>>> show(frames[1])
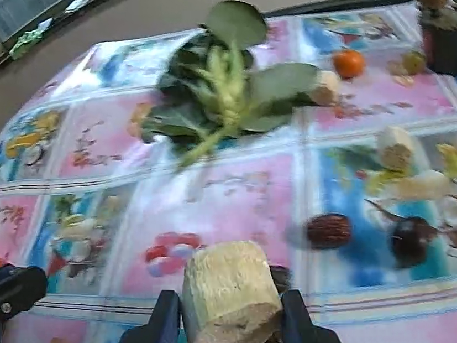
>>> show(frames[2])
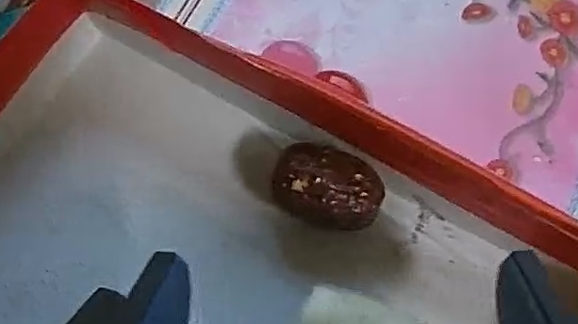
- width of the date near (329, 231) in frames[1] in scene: 2.7 centimeters
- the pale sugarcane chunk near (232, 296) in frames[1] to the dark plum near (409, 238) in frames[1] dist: 10.7 centimeters
